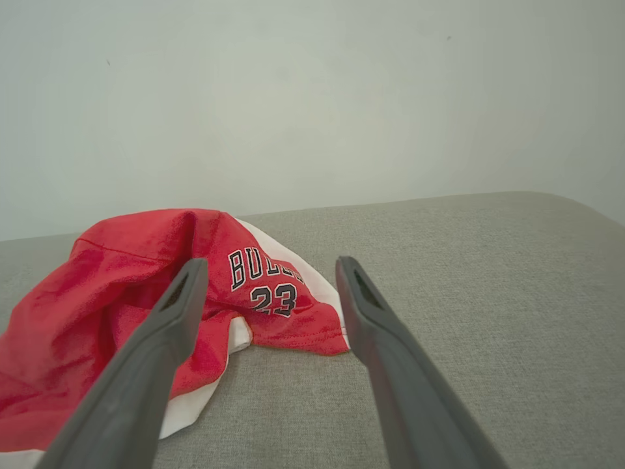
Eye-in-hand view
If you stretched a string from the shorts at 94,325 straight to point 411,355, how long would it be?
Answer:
19.1 centimeters.
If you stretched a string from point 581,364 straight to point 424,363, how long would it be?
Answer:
20.2 centimeters.
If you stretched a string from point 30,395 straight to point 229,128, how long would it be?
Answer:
50.7 centimeters.
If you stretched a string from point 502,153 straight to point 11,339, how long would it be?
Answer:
70.6 centimeters.
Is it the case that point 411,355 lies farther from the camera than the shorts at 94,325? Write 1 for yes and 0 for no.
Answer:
0
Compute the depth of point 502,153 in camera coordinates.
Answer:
60.1 centimeters.
